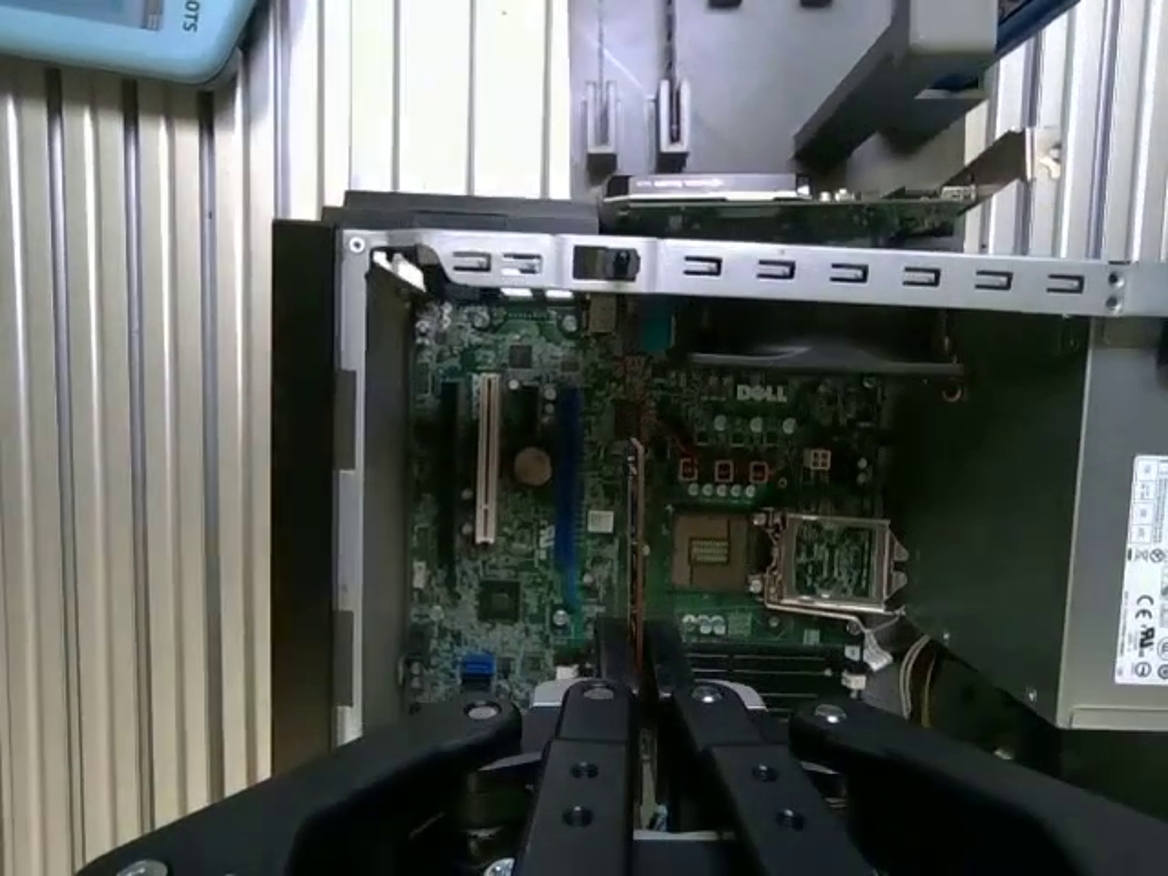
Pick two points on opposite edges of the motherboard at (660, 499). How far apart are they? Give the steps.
Actual span ≈ 24.6 cm
Endpoints: (413, 499), (880, 499)
Apparent span = 880 - 413 = 467 px
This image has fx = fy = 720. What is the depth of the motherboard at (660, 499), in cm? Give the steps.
Depth = focal length × actual span / apparent span = 720 × 24.6 / 467 = 37.9 cm
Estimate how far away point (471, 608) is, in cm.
38.5
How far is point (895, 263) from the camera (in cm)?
21.5
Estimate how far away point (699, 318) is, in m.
0.239
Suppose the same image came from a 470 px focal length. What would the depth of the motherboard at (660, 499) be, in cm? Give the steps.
Depth = focal length × actual span / apparent span = 470 × 24.6 / 467 = 24.8 cm
